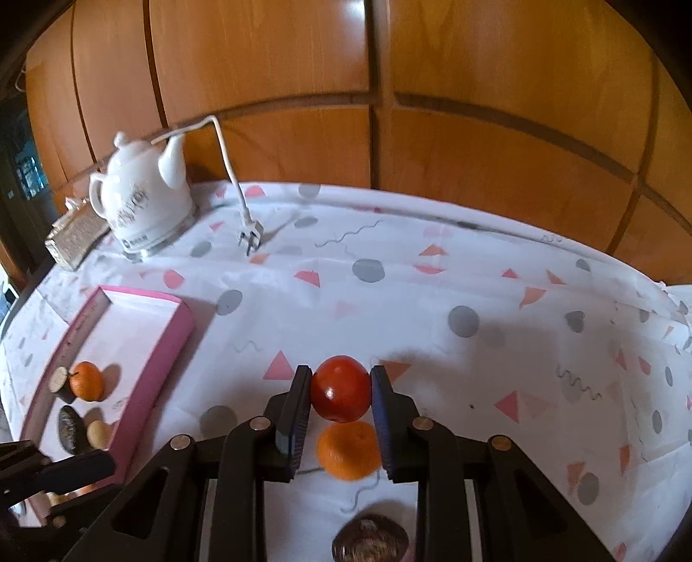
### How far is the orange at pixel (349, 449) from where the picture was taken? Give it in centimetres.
12.9 cm

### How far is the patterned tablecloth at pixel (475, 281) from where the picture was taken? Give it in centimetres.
22.3 cm

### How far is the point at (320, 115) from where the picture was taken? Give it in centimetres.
27.5 cm

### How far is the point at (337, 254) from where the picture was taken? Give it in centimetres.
27.5 cm

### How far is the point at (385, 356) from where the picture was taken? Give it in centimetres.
20.3 cm

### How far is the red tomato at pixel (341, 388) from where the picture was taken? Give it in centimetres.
10.7 cm

